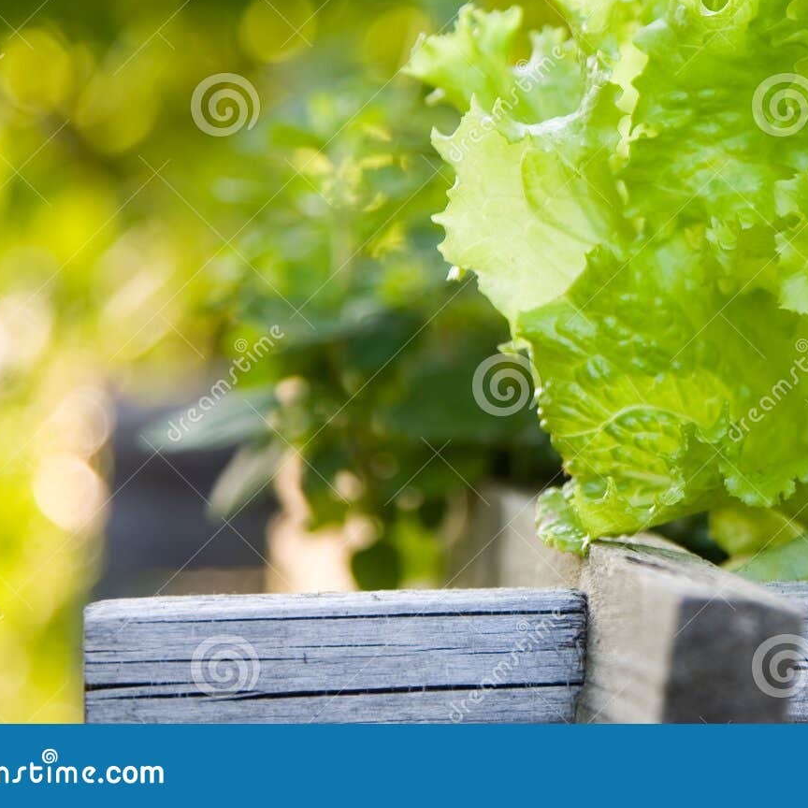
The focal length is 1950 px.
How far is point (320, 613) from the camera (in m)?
0.553
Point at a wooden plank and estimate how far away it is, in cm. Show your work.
Position in the image: (337, 657)
Edges: (85, 657), (584, 653)
Size in pixels = sqrt((584 - 85)**2 + (657 - 653)**2) = 499 px
Physical size ~ 14.1 cm
Depth = focal length * physical size / size in pixels = 1950 * 14.1 / 499 = 55.1 cm
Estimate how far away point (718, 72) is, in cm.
57.6
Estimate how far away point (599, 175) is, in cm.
59.1
